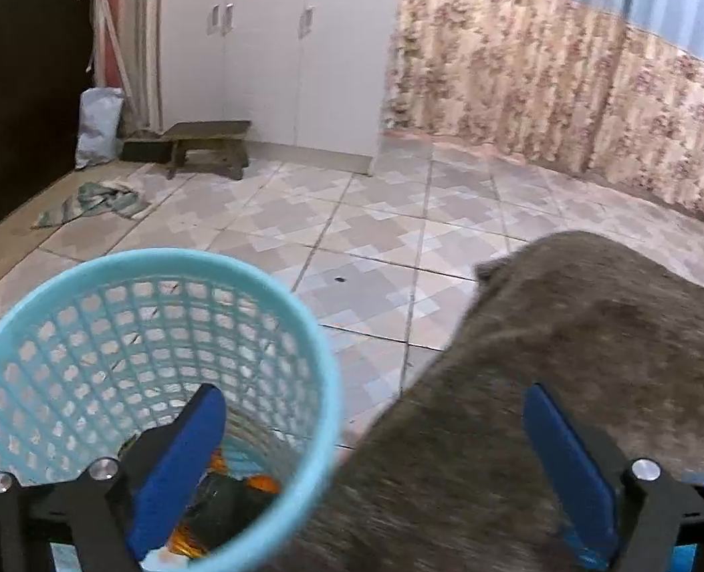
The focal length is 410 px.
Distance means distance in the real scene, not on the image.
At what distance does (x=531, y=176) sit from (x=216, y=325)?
1978mm

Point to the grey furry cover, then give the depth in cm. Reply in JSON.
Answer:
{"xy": [505, 366], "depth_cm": 24.4}

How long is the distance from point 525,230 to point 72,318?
1481 millimetres

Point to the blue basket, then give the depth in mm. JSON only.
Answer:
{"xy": [37, 313], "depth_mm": 243}

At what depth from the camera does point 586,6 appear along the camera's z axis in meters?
1.437

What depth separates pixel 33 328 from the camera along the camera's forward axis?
0.787 ft

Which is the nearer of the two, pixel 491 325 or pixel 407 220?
pixel 491 325

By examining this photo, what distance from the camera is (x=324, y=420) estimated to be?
20.4 cm

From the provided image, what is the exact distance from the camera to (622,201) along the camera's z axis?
1.880m

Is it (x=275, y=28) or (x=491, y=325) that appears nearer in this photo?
(x=491, y=325)

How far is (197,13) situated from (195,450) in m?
1.763

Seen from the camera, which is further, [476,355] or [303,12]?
[303,12]

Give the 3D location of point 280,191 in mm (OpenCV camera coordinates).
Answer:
(-264, -345, 1472)

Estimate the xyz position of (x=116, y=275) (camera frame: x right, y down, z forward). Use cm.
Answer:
(-18.5, -0.7, 28.6)

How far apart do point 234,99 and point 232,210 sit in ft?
1.793

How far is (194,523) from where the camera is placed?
295 millimetres

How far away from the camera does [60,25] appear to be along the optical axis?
110.1 cm

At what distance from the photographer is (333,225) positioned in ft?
4.334

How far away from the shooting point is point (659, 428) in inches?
7.99
